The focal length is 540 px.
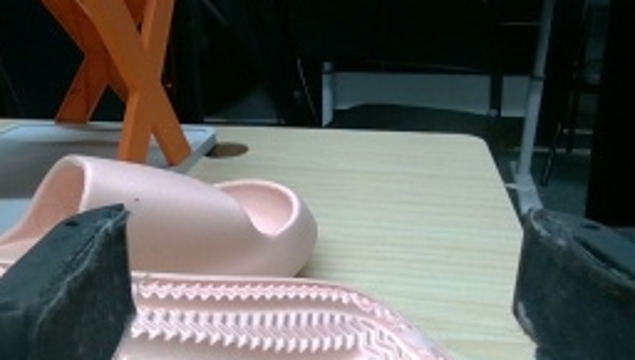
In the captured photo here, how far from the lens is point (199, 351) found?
162mm

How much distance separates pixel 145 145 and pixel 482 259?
0.24 meters

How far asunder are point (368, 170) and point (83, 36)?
32.7 cm

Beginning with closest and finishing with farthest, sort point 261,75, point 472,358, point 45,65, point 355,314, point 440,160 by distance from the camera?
1. point 355,314
2. point 472,358
3. point 440,160
4. point 45,65
5. point 261,75

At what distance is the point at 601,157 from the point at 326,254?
130.1cm

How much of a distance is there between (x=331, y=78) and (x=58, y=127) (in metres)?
1.60

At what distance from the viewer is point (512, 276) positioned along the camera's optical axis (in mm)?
310

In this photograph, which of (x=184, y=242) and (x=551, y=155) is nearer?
(x=184, y=242)

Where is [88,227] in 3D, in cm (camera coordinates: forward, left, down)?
(8.8, 3.9, 0.8)

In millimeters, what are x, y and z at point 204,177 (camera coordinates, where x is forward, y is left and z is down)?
(457, 97, -2)

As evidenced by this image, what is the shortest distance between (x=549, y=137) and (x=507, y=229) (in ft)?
6.65

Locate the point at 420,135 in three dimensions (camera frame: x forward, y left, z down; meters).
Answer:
(0.563, -0.104, -0.045)

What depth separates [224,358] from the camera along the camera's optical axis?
0.17 metres

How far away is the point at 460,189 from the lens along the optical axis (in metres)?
0.43

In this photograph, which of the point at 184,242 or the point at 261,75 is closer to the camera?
the point at 184,242

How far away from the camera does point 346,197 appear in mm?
415

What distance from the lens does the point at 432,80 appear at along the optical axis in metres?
1.93

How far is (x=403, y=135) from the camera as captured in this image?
1.850 ft

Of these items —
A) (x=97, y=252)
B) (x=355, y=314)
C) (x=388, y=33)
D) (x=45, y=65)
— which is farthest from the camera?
(x=45, y=65)

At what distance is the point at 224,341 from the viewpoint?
16.9 cm

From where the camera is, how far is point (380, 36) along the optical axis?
3.597 feet

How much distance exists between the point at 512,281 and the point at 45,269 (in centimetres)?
27.7

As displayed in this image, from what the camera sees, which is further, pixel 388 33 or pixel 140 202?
pixel 388 33
